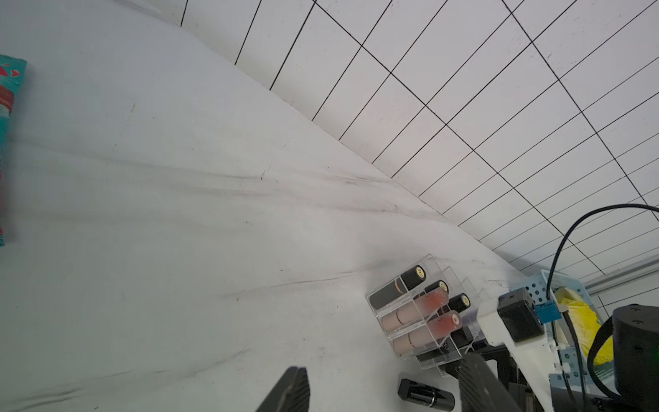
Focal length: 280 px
Between the surface at (164, 250) and the surface at (495, 33), the one closer to the camera is the surface at (164, 250).
The surface at (402, 35) sits 40 cm from the camera.
The distance from the camera to the surface at (644, 202) comes out to 51 cm.
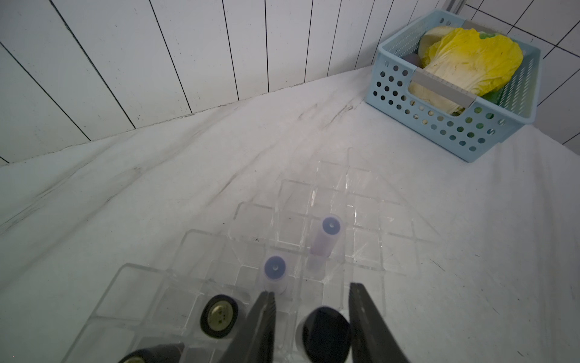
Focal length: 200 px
Between the surface at (235, 100) and the glossy black lipstick located at (325, 335), the one closer to the camera is the glossy black lipstick located at (325, 335).
The surface at (198, 288) sits 17 cm from the camera.
The distance from the camera to the surface at (326, 204) comes out to 23 cm.
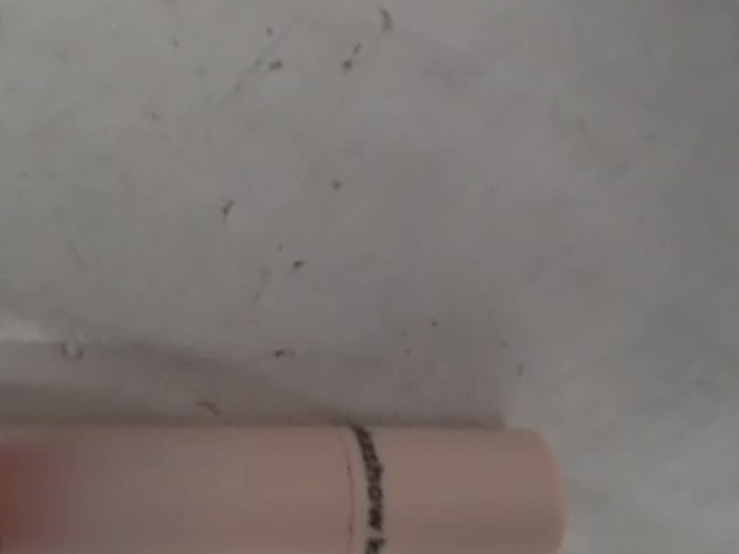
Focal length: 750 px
Between the surface at (330, 30) and the surface at (498, 465), the one closer to the camera is the surface at (330, 30).
The pale pink lipstick located at (202, 505) sits 9 cm from the camera.
The distance from the camera to the surface at (48, 356) comes out to 9 cm.
